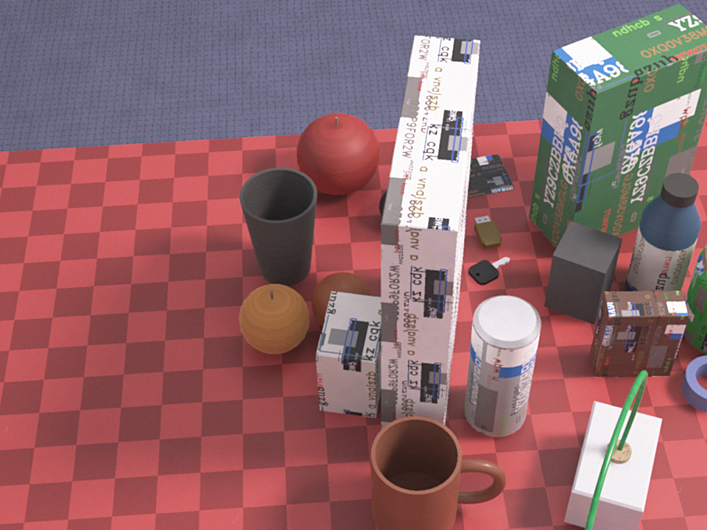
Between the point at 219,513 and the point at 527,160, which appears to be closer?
the point at 219,513

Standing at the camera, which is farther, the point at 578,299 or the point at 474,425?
the point at 578,299

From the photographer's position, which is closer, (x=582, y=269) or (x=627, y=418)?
(x=627, y=418)

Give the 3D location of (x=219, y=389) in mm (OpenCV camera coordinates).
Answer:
(-120, 111, 1014)

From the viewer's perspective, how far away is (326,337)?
0.947 meters

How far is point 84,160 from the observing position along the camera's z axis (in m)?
1.212

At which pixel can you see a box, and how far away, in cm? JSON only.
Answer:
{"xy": [426, 228], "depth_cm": 74.3}

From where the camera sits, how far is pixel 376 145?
1141 millimetres

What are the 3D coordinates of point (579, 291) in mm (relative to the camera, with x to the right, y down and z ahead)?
(205, 24, 1032)

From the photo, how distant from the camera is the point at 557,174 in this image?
1058mm

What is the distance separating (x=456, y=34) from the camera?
2616 millimetres

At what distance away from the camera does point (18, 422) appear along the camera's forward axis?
0.995 metres

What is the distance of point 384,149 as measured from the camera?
121.5 cm

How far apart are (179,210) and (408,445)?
1.266 feet

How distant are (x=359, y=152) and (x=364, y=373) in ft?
0.875

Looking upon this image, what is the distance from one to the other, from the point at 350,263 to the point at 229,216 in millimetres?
139

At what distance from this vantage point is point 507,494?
3.083 ft

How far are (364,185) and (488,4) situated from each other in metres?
1.658
